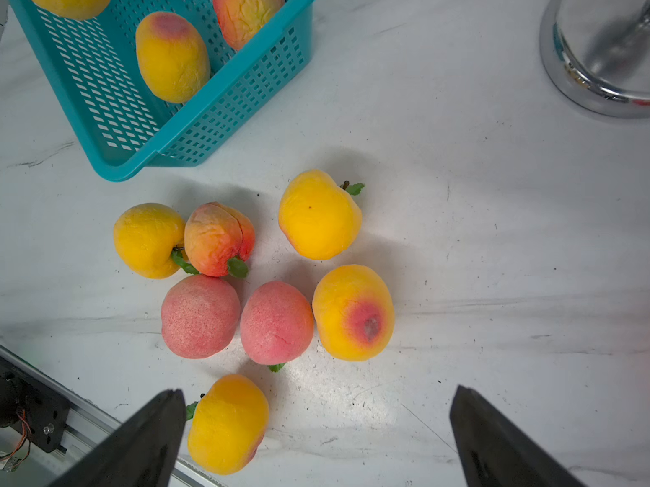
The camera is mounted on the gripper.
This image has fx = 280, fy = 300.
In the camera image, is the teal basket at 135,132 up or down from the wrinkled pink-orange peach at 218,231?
Up.

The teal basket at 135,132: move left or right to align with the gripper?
Right.

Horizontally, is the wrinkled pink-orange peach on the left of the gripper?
Yes.

